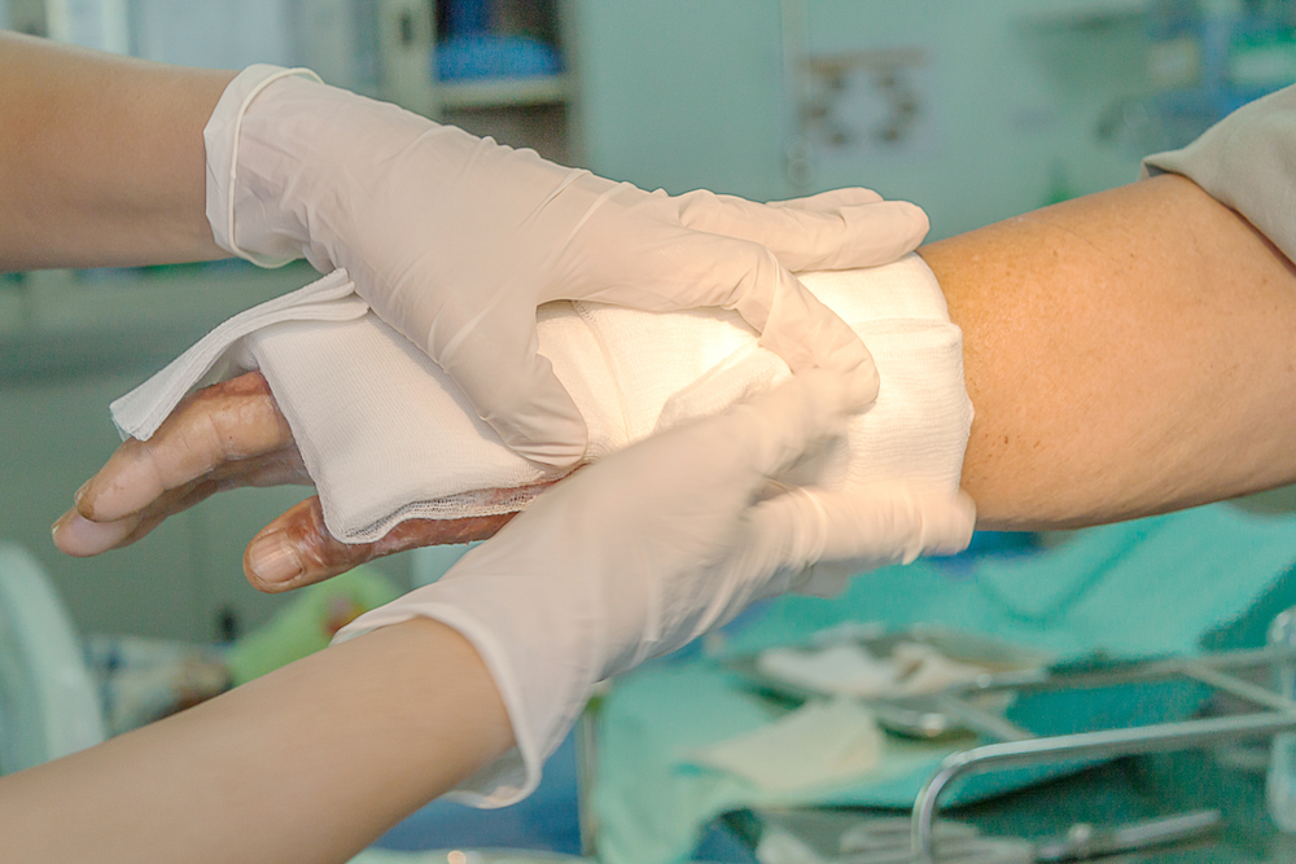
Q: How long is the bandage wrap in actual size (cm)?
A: 24.6cm
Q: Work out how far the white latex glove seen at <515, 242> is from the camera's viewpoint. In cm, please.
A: 39.4cm
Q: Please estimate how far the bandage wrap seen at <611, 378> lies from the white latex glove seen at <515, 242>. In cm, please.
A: 4.9cm
